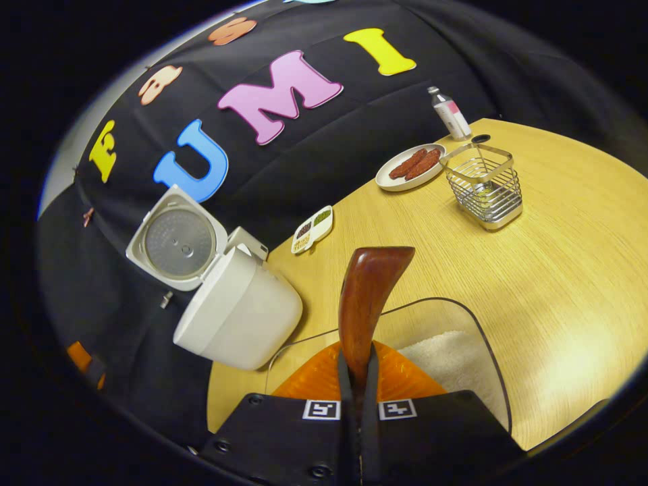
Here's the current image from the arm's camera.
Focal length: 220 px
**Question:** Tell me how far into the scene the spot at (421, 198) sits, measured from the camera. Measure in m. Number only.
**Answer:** 0.393

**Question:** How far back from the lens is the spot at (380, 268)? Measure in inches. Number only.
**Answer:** 3.7

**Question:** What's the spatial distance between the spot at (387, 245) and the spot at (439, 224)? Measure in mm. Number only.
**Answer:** 104

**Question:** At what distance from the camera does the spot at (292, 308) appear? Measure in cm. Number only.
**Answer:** 34.8

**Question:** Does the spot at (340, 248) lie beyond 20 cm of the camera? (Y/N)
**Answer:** Y

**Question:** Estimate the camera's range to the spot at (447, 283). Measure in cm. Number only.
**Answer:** 23.4

